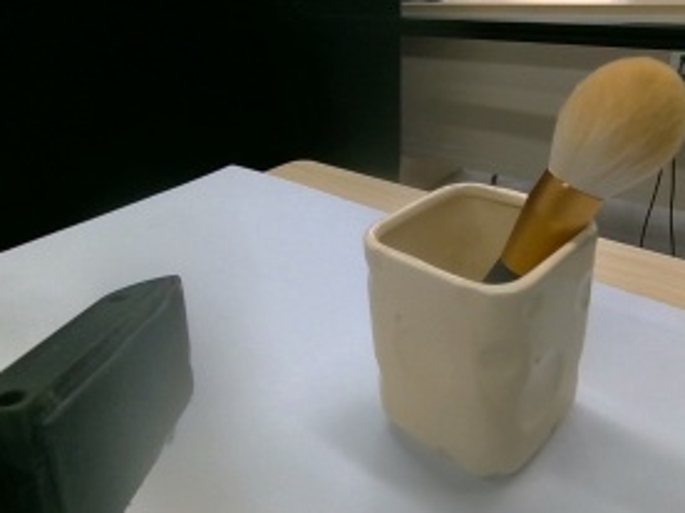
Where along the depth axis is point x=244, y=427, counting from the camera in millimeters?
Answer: 293
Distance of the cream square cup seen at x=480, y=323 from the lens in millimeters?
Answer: 193
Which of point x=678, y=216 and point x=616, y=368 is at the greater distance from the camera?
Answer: point x=678, y=216
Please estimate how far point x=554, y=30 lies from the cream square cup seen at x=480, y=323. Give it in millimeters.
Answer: 979
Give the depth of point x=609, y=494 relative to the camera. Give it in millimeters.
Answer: 226
